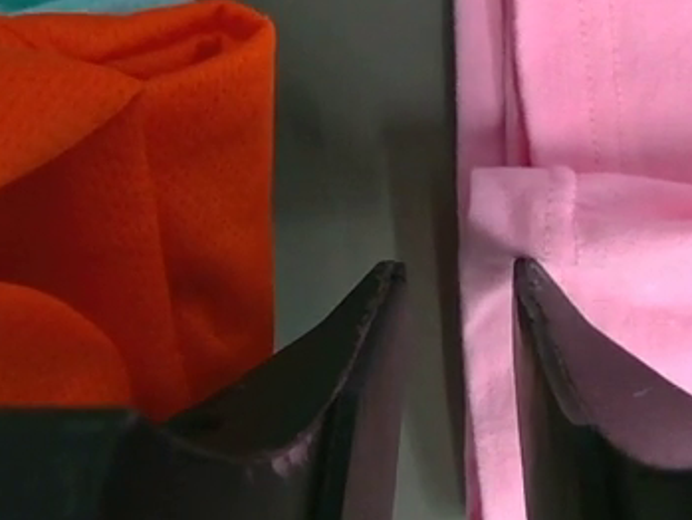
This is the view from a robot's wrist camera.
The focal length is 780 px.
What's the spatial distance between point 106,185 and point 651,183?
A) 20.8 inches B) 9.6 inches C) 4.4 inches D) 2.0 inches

C

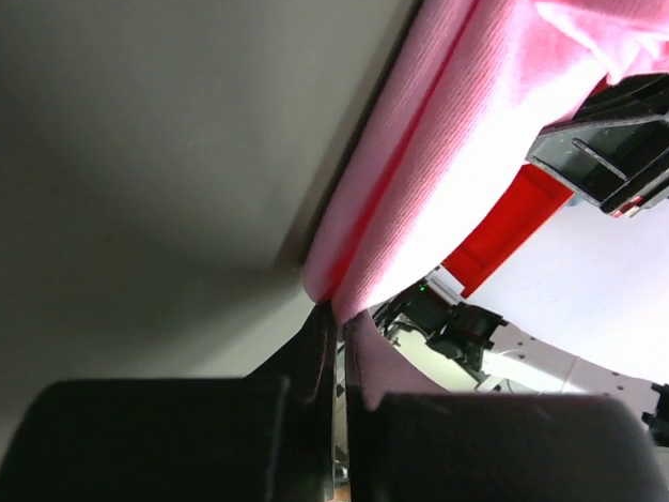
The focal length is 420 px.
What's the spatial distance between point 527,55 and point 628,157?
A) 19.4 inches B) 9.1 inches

B

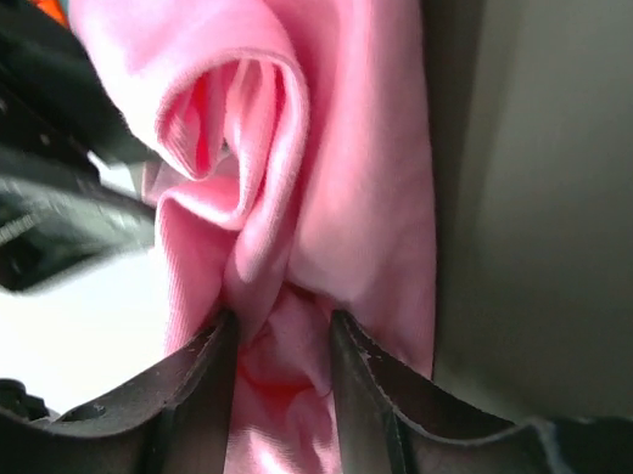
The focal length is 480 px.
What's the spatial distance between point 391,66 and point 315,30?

0.8 inches

